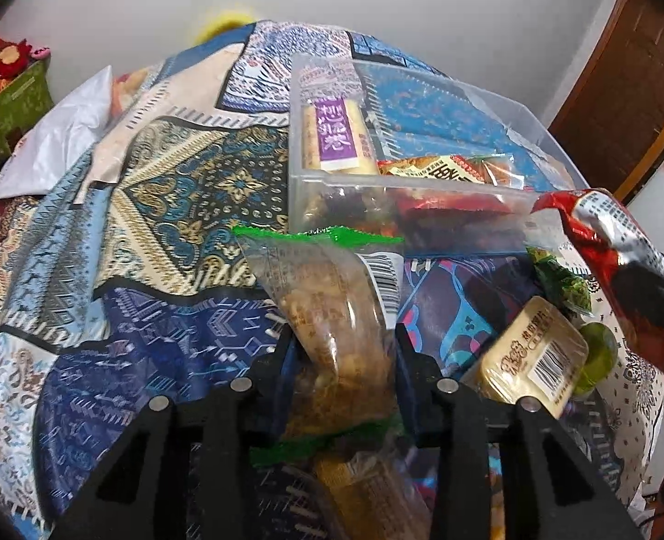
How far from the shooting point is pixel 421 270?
0.176 meters

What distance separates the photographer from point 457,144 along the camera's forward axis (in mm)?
270

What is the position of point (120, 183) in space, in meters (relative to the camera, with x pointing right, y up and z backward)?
(-0.181, 0.070, -0.183)

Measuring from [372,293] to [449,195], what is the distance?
67 mm

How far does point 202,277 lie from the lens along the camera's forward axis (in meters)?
0.161

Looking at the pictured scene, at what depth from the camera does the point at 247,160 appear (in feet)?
0.713

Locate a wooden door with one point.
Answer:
(641, 82)

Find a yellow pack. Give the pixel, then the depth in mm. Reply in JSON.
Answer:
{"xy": [535, 354], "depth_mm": 112}

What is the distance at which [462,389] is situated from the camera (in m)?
0.072

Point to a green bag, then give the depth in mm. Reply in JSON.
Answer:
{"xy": [562, 280], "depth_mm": 161}

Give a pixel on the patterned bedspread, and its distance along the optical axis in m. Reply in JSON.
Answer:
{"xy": [161, 220], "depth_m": 0.182}

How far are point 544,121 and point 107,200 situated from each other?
2421 millimetres

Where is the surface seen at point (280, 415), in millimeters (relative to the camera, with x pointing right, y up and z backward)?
(-16, -43, -75)

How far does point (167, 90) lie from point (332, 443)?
402mm

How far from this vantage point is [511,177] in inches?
7.94

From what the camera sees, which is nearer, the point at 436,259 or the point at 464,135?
the point at 436,259

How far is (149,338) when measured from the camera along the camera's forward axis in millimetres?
127

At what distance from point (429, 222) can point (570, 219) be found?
0.255 feet

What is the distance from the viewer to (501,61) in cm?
108.2

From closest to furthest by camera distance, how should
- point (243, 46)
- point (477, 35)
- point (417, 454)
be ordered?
point (417, 454), point (243, 46), point (477, 35)

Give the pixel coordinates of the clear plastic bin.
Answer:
(521,114)

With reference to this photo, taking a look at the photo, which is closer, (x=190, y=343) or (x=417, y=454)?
(x=417, y=454)

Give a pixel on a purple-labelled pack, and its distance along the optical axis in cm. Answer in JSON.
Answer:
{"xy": [334, 135], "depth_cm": 16.5}
